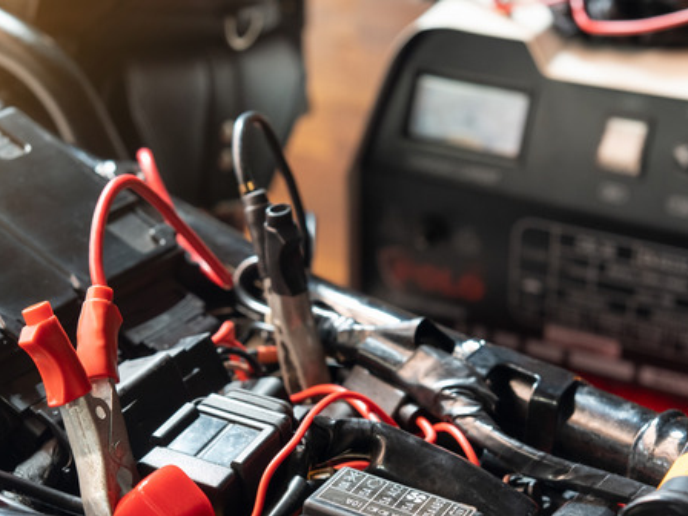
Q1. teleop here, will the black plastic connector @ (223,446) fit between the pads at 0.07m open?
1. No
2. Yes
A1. 2. Yes

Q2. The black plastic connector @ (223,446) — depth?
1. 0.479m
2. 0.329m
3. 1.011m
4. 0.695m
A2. 4. 0.695m

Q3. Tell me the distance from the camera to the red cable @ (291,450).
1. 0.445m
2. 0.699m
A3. 2. 0.699m

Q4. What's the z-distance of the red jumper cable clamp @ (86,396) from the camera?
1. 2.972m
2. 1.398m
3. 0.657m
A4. 3. 0.657m

